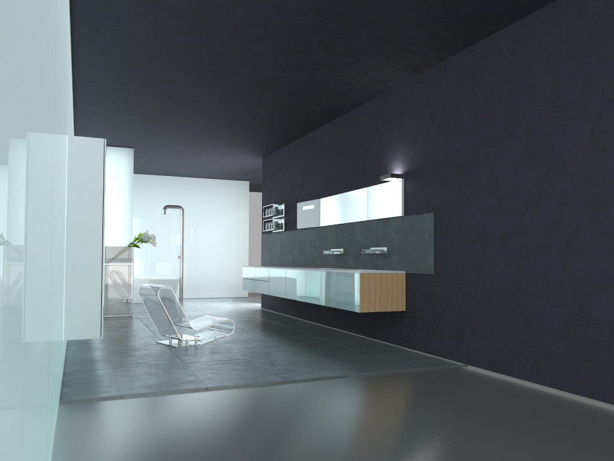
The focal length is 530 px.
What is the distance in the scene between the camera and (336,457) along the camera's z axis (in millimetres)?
3392

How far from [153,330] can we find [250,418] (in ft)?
17.9

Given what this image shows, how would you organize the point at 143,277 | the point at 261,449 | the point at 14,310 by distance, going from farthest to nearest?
1. the point at 143,277
2. the point at 261,449
3. the point at 14,310

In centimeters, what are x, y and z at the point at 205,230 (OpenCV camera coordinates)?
(-320, -36, 1672)

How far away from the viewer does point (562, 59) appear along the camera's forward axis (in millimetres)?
5121

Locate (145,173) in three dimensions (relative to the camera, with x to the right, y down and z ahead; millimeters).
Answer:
(-4867, -2056, 16010)

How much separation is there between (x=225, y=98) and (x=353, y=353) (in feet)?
14.6

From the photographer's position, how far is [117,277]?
1130 centimetres

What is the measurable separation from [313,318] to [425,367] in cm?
440

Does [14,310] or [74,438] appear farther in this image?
[74,438]

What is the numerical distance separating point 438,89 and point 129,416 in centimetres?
530

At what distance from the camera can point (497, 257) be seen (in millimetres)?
5858

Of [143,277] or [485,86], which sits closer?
[485,86]

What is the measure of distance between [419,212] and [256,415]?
156 inches

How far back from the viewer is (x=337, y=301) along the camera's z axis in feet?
25.5

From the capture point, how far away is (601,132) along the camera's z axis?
4.72m

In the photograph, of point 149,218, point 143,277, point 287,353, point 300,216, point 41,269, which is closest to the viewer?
point 41,269

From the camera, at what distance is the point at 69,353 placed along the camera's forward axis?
6.90 metres

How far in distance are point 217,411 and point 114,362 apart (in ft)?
8.21

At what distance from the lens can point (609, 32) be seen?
4.67 metres

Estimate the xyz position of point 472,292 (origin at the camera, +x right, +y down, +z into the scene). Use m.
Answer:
(1.94, 0.58, 6.22)

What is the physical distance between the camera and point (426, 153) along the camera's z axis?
7112 mm

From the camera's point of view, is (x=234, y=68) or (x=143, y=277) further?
(x=143, y=277)
